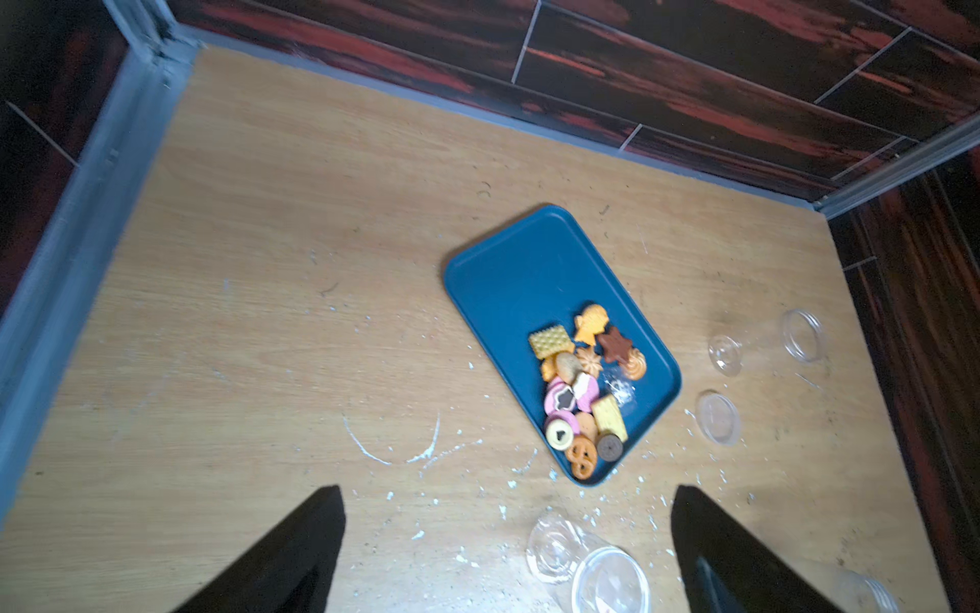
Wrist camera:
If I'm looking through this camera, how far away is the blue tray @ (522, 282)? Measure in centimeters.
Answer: 46.0 cm
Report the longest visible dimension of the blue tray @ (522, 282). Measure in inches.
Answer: 12.3 in
